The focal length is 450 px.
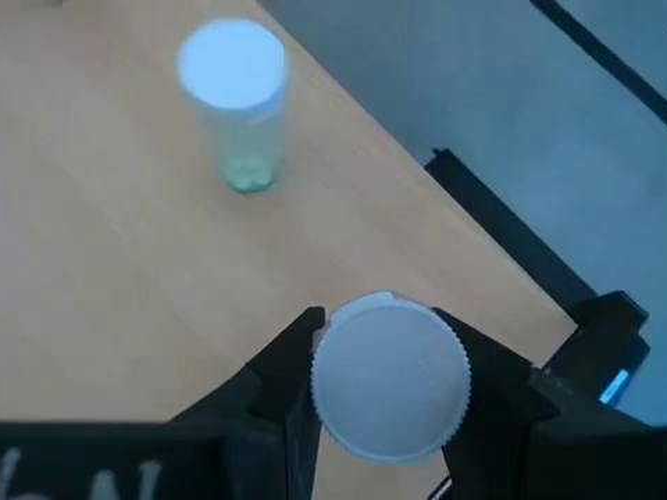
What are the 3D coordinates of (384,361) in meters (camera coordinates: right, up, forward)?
(0.008, -0.018, 0.074)

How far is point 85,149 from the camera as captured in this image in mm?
162

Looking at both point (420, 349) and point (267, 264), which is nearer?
point (420, 349)

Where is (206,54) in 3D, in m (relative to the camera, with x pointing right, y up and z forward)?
(-0.031, 0.047, 0.107)

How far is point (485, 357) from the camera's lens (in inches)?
2.97

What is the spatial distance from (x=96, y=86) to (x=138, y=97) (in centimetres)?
1.6

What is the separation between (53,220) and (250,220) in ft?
0.225

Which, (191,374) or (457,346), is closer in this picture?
(457,346)

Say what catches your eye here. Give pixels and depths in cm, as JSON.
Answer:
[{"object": "white-capped bottle", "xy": [388, 375], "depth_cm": 7.4}, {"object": "white cap", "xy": [234, 103], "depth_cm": 10.6}]

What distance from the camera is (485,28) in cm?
81.3

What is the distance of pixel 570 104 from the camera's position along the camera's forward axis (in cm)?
79.9

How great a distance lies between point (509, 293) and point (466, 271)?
18 millimetres

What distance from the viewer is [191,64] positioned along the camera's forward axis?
106 millimetres

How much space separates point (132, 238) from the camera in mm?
157

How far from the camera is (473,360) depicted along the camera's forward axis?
75mm

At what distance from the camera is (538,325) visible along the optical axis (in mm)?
166

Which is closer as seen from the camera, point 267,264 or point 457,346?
point 457,346

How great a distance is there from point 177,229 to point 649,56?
1.020 metres
